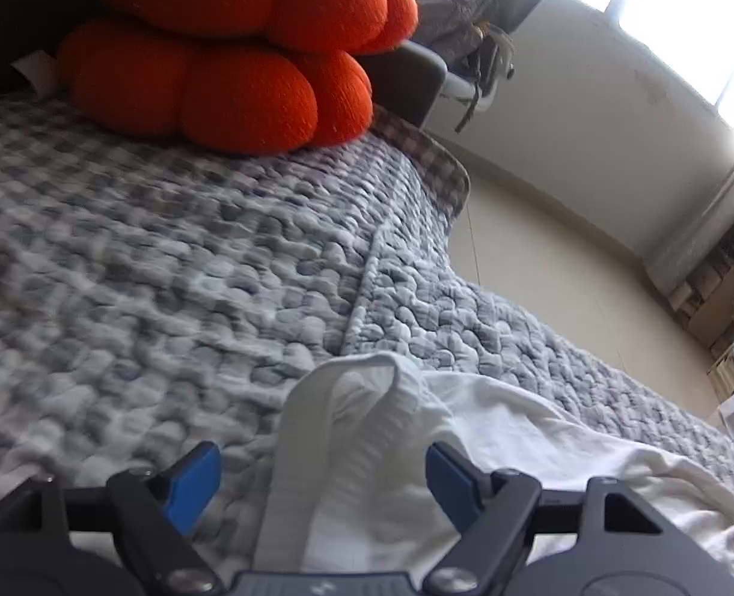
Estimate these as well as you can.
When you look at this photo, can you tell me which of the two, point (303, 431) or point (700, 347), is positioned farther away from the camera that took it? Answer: point (700, 347)
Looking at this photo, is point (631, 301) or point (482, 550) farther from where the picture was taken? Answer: point (631, 301)
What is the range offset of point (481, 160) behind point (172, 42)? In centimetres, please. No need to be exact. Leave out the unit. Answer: 176
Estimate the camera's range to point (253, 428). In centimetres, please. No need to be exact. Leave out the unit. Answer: 19
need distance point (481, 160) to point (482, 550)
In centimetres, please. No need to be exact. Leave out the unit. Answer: 221
